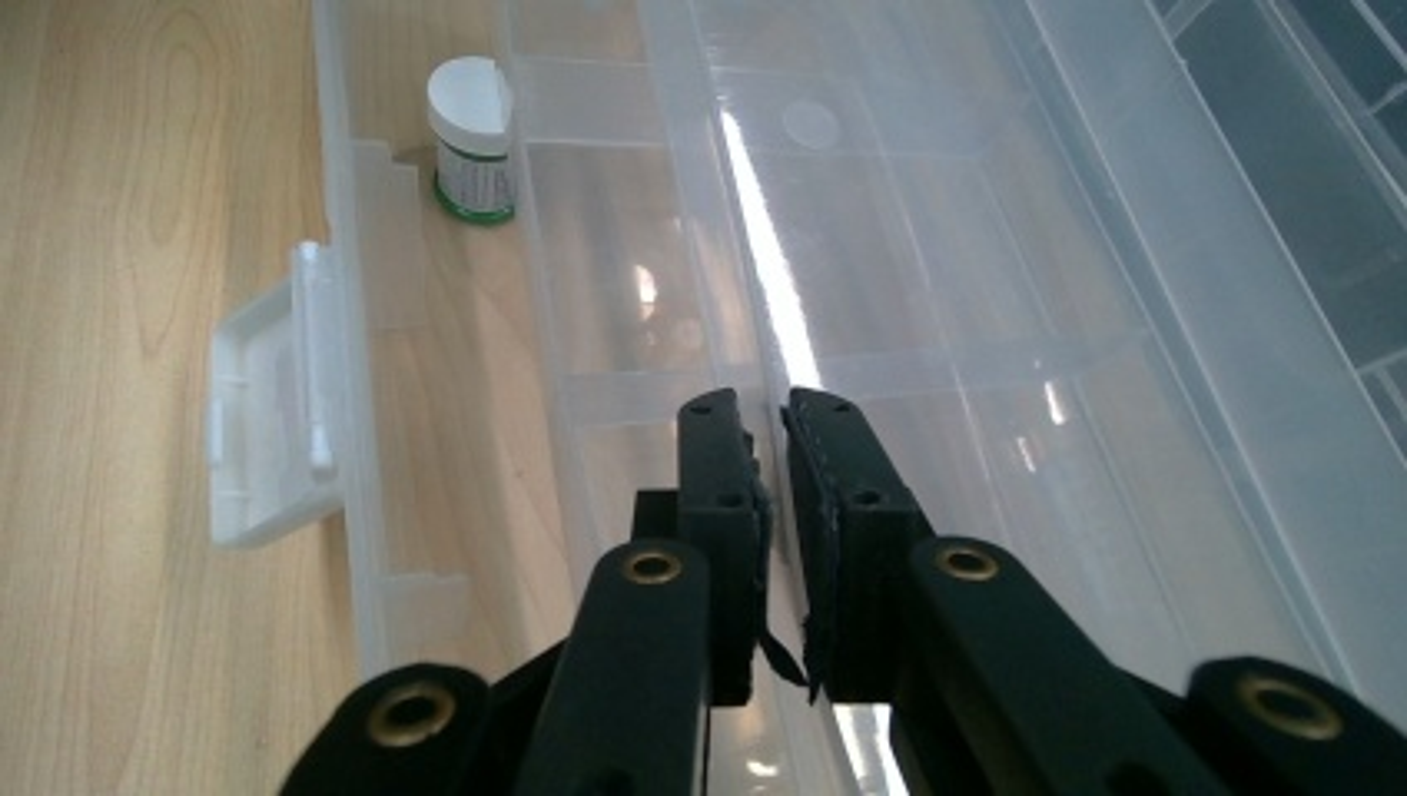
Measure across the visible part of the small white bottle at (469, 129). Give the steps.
Physical size ≈ 6.5 cm
Edges: (467, 57), (473, 220)
Size in pixels = √((473 − 467)² + (220 − 57)²) = 163 px
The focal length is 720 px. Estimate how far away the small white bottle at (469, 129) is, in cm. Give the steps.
Distance = focal length × physical size / size in pixels = 720 × 6.5 / 163 = 28.7 cm
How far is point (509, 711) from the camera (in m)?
0.062
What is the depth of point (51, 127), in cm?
27.8
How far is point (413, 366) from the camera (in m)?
0.281
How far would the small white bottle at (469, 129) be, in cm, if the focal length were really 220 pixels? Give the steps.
Distance = focal length × physical size / size in pixels = 220 × 6.5 / 163 = 8.8 cm
